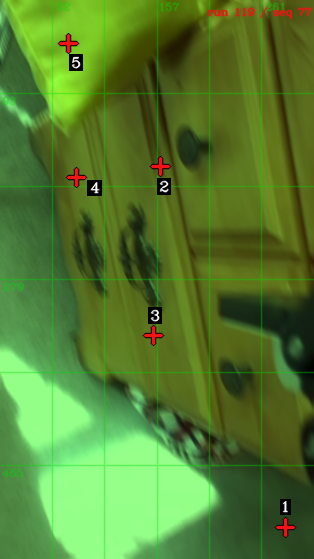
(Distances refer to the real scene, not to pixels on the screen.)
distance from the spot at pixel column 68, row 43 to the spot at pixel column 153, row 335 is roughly 32.8 cm
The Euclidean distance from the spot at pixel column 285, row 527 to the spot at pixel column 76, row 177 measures 81.1 cm.
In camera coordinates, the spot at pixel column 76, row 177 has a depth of 69.9 cm.
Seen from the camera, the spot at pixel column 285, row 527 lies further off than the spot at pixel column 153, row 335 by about 49.4 cm.
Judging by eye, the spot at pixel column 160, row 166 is 50.5 cm from the camera.
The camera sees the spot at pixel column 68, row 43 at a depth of 38.5 cm.
